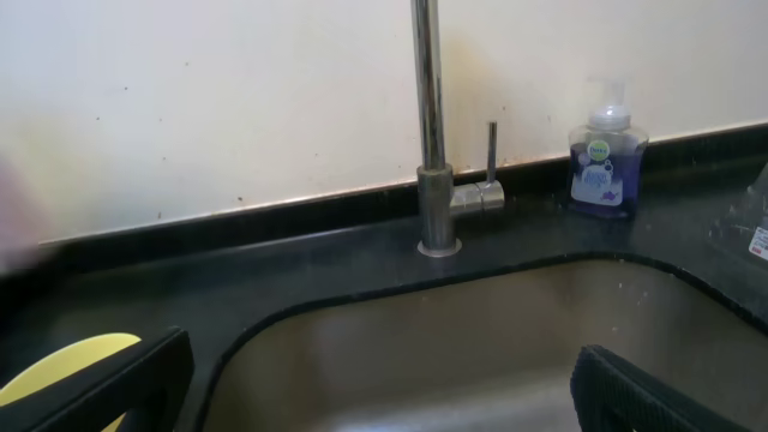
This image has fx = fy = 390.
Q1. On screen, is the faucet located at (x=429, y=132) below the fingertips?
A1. no

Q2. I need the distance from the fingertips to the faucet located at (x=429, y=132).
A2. 12.7 inches

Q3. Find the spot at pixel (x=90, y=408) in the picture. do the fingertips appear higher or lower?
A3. higher

